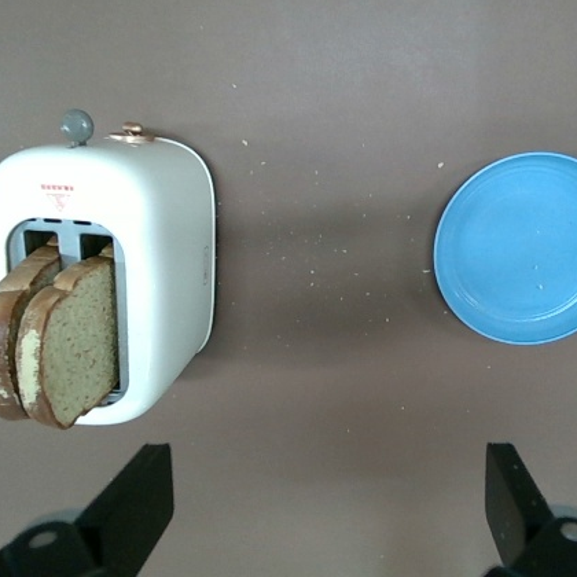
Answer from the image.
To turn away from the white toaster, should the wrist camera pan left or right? right
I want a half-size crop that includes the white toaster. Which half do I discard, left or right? right
